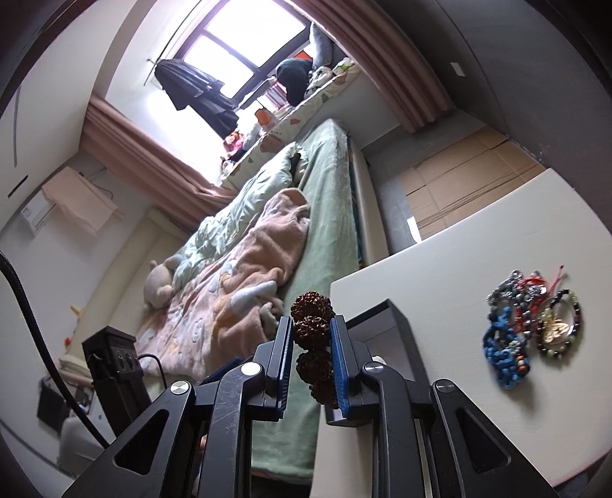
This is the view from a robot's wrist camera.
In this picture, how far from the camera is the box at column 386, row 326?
27.1cm
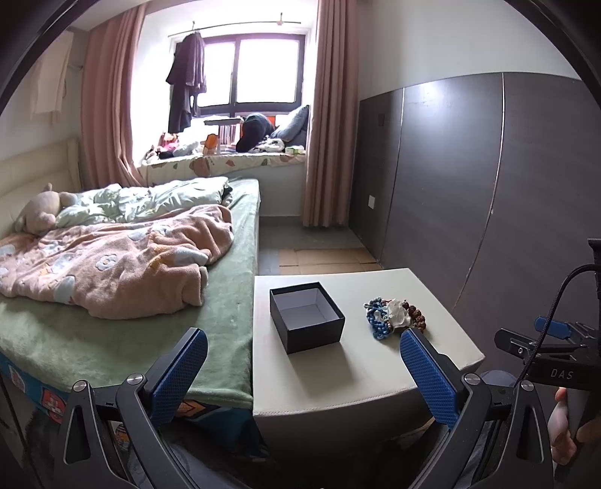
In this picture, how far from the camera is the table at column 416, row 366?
9.0cm
